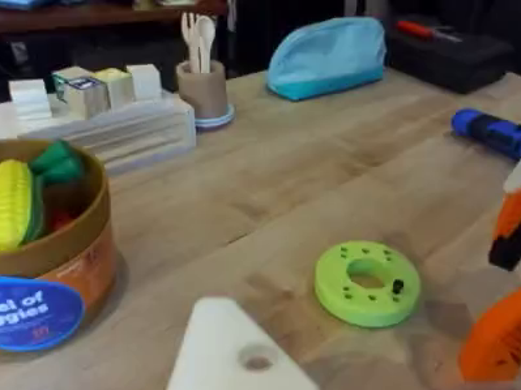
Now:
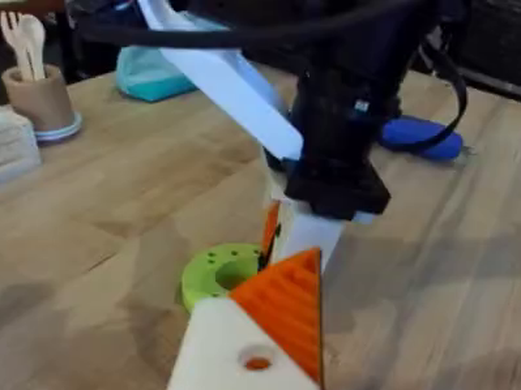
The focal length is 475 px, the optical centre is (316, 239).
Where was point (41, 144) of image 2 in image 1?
[198, 129]
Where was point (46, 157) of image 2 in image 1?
[201, 141]
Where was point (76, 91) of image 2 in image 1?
[232, 86]
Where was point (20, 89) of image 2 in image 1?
[188, 80]
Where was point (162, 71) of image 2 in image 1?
[309, 72]
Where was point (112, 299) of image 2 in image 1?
[242, 273]
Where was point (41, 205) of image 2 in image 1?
[192, 182]
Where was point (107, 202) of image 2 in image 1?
[247, 187]
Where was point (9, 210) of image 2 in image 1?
[167, 184]
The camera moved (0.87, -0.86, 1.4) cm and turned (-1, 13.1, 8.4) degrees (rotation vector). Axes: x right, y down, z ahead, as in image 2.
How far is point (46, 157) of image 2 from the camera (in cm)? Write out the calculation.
In image 1: (201, 141)
Lens distortion: small
With the camera's turn undone = (201, 141) rotated by (1, -13.1, -8.4) degrees = (61, 151)
Shift in x = 61 − 46 = 15 px
Pixels from centre = 61 − 316 = -255 px
Depth = (focal length × move right − pixels from centre × move ahead) ÷ shift = (475 × 0.87 − (-255) × 1.4) ÷ 15 = (413.25 − (-357)) ÷ 15 = 770.25 ÷ 15 = 51.4 cm
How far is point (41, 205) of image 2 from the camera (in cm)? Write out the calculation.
In image 1: (192, 182)
Lens distortion: small
With the camera's turn undone = (192, 182) rotated by (1, -13.1, -8.4) degrees = (58, 197)
Shift in x = 58 − 41 = 17 px
Pixels from centre = 58 − 316 = -258 px
Depth = (focal length × move right − pixels from centre × move ahead) ÷ shift = (475 × 0.87 − (-258) × 1.4) ÷ 17 = (413.25 − (-361.2)) ÷ 17 = 774.45 ÷ 17 = 45.6 cm
